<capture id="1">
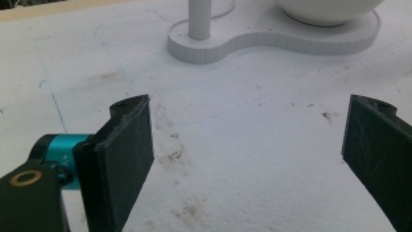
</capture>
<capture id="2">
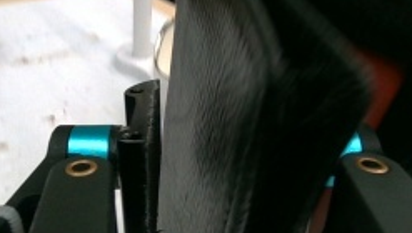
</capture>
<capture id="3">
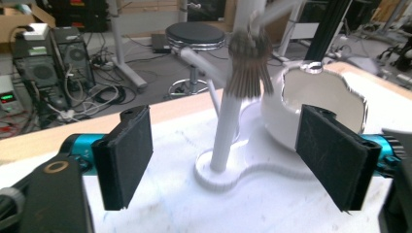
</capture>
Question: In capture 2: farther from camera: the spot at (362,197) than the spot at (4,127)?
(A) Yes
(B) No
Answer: B

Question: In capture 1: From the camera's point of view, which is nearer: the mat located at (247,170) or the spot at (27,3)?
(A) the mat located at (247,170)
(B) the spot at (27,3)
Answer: A

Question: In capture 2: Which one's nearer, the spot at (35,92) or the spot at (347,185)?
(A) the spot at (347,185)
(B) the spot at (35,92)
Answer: A

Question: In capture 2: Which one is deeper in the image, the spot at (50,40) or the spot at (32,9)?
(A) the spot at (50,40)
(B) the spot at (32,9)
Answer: B

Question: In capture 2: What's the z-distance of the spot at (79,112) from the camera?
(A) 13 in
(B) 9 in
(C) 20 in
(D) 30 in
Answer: A

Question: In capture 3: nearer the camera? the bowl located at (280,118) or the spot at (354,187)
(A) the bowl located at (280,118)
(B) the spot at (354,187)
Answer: B

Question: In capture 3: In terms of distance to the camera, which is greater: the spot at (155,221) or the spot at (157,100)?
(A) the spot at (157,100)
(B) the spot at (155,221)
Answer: A

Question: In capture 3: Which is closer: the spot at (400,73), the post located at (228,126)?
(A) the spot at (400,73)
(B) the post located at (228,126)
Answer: B

